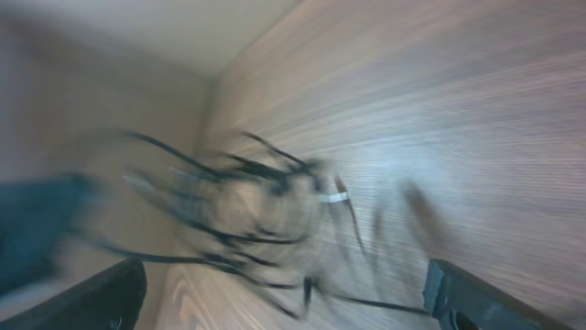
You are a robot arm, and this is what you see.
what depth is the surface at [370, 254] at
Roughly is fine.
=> Along the camera's viewing axis, the surface at [370, 254] is 28 centimetres out.
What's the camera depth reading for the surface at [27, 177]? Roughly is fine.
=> The image puts the surface at [27, 177] at a depth of 70 centimetres.
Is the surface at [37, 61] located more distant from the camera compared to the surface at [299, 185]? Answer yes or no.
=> Yes
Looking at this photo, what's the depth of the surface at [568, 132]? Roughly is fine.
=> As far as I can tell, the surface at [568, 132] is 18 centimetres from the camera.
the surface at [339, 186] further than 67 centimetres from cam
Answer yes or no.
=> No
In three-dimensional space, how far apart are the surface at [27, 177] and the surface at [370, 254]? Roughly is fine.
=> The straight-line distance between the surface at [27, 177] and the surface at [370, 254] is 82 centimetres.
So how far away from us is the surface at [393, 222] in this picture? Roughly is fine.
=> The image puts the surface at [393, 222] at a depth of 26 centimetres.
